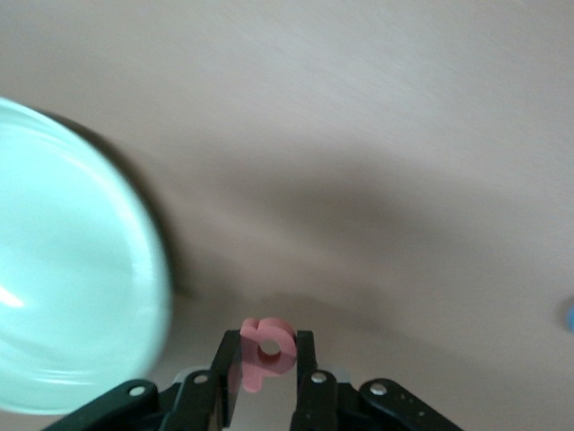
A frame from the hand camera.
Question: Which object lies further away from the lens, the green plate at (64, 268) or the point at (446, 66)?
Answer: The green plate at (64, 268)

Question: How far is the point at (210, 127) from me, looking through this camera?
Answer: 192 mm

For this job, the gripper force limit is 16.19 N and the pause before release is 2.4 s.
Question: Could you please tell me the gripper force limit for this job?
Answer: 16.19 N

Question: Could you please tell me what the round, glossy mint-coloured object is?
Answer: It looks like a shallow plate or bowl.

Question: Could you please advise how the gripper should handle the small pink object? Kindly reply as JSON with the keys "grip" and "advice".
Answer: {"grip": "gentle but firm", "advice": "Keep the jaws closed on it while moving, and open them slowly only when it is over the place where it should go."}

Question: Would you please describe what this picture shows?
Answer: A black two-fingered gripper holds a small pink object with a hole in it above a plain pale surface, with a mint-coloured round dish on the left and a bit of something blue at the right edge.

